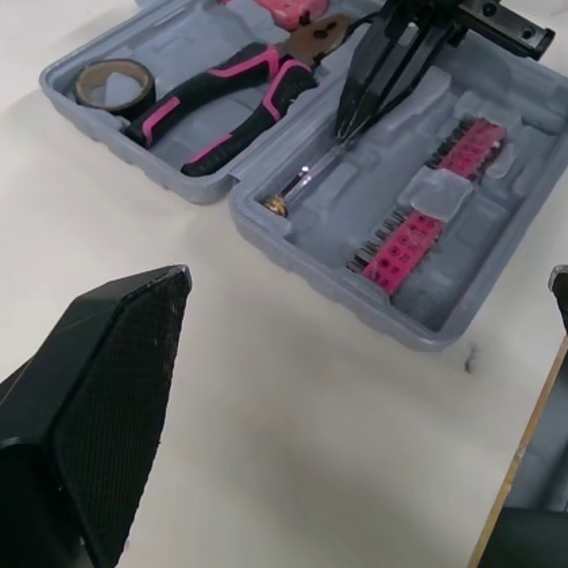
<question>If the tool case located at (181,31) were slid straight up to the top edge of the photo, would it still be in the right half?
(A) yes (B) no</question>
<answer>B</answer>
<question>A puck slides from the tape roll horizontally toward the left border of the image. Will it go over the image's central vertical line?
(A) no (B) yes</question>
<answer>A</answer>
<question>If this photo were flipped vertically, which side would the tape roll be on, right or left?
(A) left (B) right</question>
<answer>A</answer>
